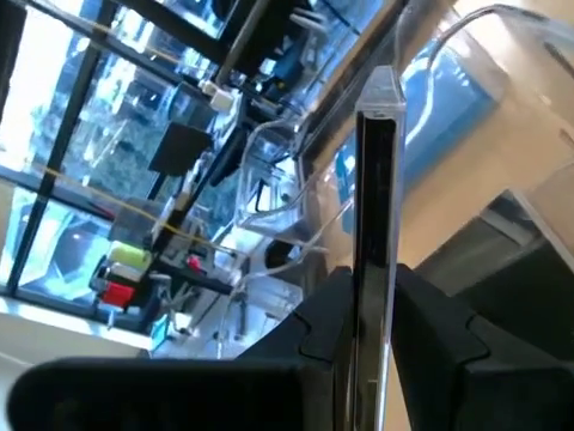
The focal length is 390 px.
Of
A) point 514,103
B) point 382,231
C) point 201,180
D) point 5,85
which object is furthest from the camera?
point 5,85

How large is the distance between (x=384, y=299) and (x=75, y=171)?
3589 mm

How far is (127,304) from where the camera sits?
236.8cm

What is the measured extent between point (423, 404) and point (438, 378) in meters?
0.01

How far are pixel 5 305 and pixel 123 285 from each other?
2268mm

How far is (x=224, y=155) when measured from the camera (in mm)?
1762

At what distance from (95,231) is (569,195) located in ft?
12.33

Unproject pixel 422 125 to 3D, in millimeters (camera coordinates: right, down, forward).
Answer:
(129, -85, 355)

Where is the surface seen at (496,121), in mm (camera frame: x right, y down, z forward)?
(156, -70, 273)

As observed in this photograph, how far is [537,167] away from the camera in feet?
0.75

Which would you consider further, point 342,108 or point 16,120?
point 16,120

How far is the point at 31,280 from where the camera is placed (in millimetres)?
3727

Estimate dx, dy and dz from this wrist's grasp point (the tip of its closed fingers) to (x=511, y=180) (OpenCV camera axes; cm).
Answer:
(12.7, -4.4, 13.3)

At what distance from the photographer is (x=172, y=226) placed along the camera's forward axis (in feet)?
6.57

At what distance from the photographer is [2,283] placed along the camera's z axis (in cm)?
369.9

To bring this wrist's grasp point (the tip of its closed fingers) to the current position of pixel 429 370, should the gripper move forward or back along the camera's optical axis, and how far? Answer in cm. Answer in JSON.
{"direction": "back", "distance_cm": 3.9}

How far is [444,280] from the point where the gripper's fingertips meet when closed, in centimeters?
16.6

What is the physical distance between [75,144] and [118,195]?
493 mm

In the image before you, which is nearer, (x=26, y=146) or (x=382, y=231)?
(x=382, y=231)

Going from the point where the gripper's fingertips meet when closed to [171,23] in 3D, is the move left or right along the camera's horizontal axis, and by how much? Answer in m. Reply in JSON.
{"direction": "left", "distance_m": 0.249}

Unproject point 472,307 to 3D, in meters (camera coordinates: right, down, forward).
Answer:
(0.111, 0.055, 0.220)

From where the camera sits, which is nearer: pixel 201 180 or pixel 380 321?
pixel 380 321

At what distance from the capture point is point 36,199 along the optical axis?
10.911ft

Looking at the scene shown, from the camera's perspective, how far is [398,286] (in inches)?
3.53

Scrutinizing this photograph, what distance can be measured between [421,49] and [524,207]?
0.26m

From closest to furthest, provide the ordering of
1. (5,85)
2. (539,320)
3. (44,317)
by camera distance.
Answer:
(539,320)
(5,85)
(44,317)

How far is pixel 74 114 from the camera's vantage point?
299.9 cm
